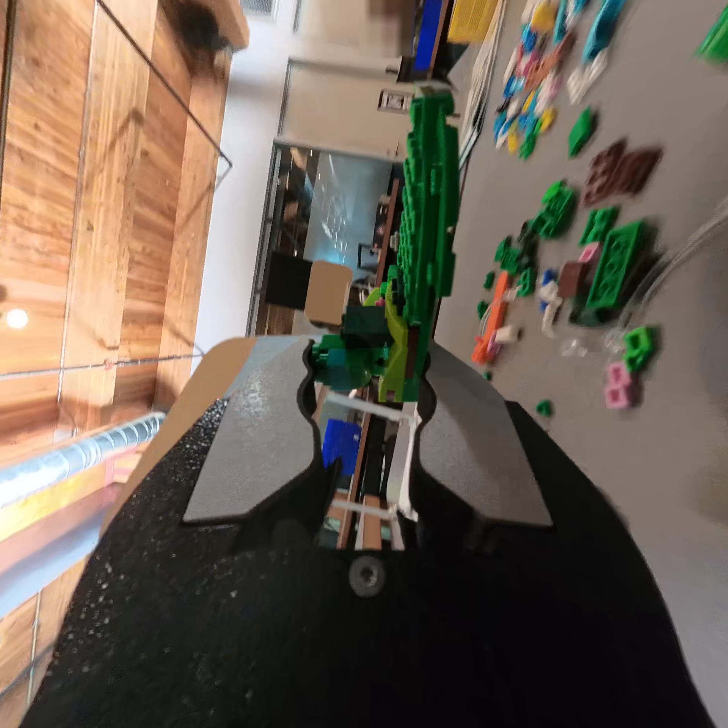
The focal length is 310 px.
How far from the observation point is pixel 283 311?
419.2cm

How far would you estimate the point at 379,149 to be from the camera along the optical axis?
381.3 cm

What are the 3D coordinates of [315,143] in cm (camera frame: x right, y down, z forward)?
(-59.6, -269.8, 373.8)

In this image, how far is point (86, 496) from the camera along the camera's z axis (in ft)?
8.26

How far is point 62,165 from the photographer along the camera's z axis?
2.41 meters

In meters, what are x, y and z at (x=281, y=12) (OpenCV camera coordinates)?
(-0.989, -4.216, 3.661)

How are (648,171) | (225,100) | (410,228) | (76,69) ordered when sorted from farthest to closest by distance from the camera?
(225,100), (76,69), (648,171), (410,228)

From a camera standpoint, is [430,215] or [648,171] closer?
[430,215]

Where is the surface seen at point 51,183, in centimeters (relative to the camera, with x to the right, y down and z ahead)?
(-241.4, -139.5, 235.8)

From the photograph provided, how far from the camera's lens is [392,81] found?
3745mm

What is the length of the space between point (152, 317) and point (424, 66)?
12.061ft

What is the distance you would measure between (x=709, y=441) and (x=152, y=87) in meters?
4.71

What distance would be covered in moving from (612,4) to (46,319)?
11.769 ft

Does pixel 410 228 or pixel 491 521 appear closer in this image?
pixel 491 521

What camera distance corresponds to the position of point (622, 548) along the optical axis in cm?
5.7

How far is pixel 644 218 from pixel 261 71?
5203mm

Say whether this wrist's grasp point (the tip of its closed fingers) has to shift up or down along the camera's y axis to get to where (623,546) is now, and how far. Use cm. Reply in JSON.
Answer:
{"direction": "down", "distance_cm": 4.4}

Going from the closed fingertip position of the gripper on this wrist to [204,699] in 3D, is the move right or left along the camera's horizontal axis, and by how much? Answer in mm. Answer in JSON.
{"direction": "left", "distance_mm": 20}

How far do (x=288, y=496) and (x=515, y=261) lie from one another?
217 mm

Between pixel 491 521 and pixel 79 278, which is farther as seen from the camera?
pixel 79 278

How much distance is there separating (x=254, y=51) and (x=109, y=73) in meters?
2.00

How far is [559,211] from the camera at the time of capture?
0.17 m

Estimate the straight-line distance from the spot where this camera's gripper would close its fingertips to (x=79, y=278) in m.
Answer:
3.55

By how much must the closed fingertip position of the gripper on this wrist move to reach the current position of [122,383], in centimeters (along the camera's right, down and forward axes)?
(-268.7, 23.1, 325.1)

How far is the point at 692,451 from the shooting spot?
0.09 m

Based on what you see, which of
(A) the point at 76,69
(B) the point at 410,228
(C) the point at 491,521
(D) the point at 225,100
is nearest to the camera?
(C) the point at 491,521

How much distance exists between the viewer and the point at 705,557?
79mm
